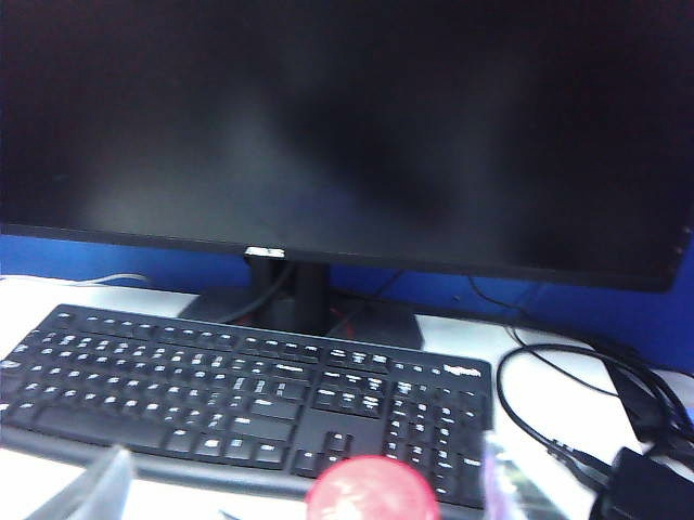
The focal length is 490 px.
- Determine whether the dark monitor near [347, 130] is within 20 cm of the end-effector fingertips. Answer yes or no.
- no
